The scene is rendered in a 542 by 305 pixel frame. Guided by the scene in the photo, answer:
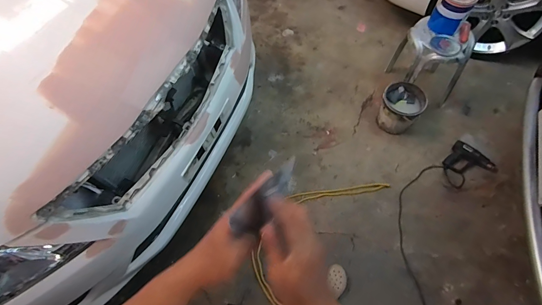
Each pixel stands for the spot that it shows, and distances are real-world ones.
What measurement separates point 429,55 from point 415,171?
25.40 inches

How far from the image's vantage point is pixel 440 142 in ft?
5.826

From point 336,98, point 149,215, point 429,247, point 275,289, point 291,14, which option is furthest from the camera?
point 291,14

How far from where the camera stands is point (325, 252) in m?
1.553

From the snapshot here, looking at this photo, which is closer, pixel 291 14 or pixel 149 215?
pixel 149 215

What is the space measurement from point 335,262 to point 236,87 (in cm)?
97.6

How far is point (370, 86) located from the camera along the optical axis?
2.038 m

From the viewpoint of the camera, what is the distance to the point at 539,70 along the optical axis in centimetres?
131.9

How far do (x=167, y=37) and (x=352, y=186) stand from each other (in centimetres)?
120.7

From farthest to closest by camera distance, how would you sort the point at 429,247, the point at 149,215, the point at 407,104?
the point at 407,104, the point at 429,247, the point at 149,215

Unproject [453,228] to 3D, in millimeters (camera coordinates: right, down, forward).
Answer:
(964, 398, 1594)

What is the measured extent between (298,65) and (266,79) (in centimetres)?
27.4

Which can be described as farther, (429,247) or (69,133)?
(429,247)

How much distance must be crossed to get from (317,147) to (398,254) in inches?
28.43

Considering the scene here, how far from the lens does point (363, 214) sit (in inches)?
64.07

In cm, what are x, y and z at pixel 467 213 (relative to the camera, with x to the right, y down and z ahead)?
(105.3, 32.8, 160.9)

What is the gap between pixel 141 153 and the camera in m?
1.242

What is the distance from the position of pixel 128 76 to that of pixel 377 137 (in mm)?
1443

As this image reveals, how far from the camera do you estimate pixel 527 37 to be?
1.856m

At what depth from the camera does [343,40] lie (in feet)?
7.406

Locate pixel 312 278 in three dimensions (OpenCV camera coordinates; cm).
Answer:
(20.1, 59.9, 147.4)

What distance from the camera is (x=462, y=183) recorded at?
1666 millimetres

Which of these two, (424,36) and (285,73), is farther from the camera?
(285,73)
